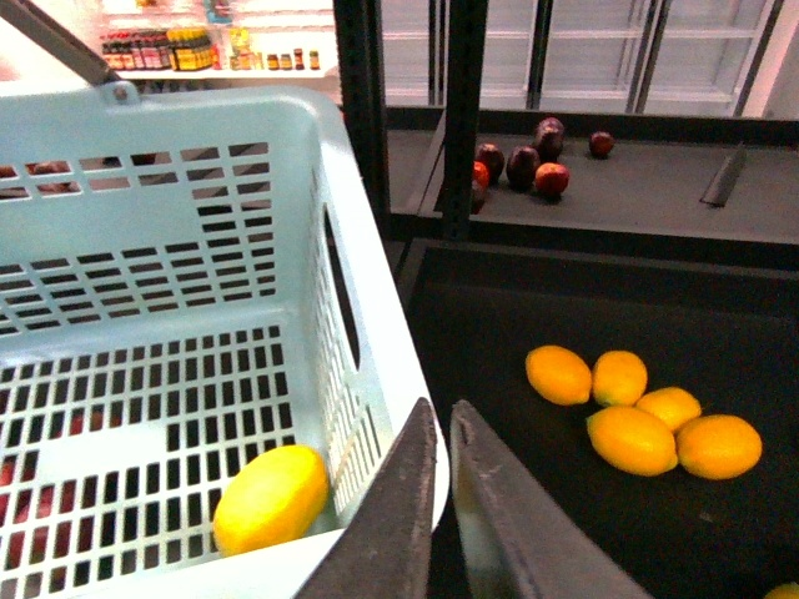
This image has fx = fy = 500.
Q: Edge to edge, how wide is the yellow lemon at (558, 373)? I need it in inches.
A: 3.0 inches
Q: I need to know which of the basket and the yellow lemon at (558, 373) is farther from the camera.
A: My answer is the yellow lemon.
